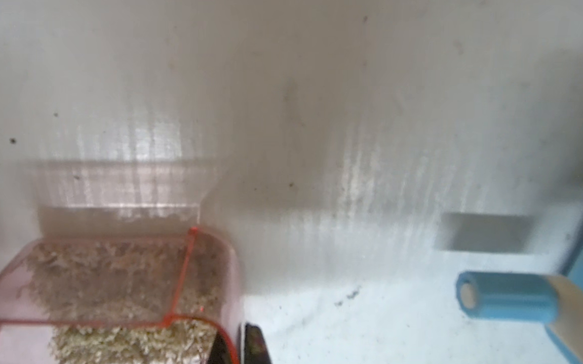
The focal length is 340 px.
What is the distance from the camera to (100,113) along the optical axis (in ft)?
0.245

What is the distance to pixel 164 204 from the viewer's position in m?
0.090

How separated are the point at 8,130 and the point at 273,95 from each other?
66 mm

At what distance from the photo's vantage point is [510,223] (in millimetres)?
106

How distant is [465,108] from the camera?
3.49 inches

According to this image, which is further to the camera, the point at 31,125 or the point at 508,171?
the point at 508,171

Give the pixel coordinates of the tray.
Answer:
[112, 333]

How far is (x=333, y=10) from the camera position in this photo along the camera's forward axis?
73 mm

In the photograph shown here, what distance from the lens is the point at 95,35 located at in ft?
0.219

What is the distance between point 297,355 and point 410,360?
3.9 cm

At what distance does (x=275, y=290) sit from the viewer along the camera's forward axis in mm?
109

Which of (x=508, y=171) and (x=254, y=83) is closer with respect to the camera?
(x=254, y=83)

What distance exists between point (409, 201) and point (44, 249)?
0.335ft

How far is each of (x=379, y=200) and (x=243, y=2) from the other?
5.9cm

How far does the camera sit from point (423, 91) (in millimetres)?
85

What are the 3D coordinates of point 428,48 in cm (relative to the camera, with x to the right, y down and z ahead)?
(3.0, -2.8, 8.0)

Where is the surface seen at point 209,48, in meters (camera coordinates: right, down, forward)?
(-0.019, -0.028, 0.073)
